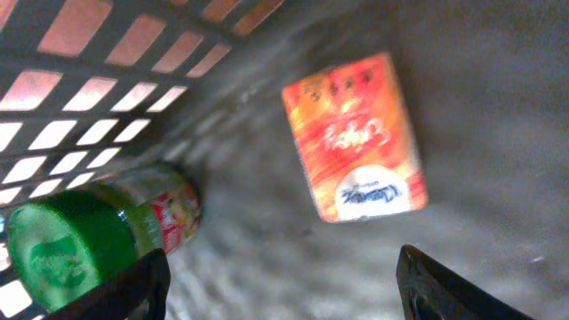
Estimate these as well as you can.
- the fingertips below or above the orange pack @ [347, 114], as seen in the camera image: below
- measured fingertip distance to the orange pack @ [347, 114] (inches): 3.2
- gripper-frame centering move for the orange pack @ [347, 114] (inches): right: 1.2, up: 1.2
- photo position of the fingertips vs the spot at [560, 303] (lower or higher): higher
